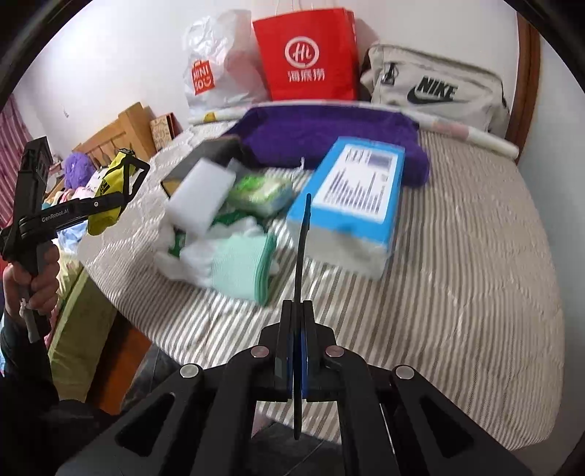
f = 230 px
Given pixel (471, 356) and pixel (471, 274), the farther one from the lens is pixel (471, 274).
The range from the camera to pixel (313, 132) is 39 cm.
The depth gap between pixel (264, 403) and the farther pixel (241, 292) is 5 cm.
